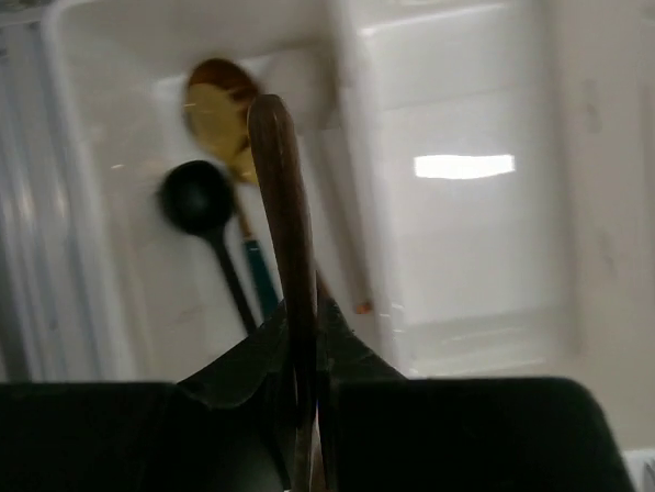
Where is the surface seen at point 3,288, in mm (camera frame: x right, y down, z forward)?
(-289, 38, 376)

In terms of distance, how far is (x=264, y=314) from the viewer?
0.290 m

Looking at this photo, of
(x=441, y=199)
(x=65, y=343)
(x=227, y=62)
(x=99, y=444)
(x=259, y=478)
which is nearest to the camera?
(x=99, y=444)

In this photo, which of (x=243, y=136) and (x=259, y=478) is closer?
(x=259, y=478)

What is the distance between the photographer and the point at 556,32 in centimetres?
27.1

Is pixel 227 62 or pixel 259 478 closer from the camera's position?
pixel 259 478

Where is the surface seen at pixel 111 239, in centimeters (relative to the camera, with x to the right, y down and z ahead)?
(-11.0, -0.3, 21.7)

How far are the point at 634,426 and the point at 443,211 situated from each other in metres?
0.203

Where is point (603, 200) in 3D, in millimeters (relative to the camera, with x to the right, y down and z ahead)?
(181, -30, 280)

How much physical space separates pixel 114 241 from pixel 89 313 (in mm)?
151

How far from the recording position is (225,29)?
24.7 centimetres

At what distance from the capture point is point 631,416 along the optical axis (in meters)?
0.294

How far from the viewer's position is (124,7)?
21.5 centimetres

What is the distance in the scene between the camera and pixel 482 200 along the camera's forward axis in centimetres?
28.6

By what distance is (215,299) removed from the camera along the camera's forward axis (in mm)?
306

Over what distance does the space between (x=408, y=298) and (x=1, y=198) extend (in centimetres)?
32.9

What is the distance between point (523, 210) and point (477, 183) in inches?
1.39

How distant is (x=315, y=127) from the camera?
0.282 metres

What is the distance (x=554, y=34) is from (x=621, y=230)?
0.435 ft

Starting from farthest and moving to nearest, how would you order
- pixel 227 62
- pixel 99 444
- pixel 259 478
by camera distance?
pixel 227 62, pixel 259 478, pixel 99 444

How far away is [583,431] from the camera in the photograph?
0.102 ft

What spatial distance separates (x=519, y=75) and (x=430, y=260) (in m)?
0.131

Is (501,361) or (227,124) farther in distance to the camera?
(501,361)
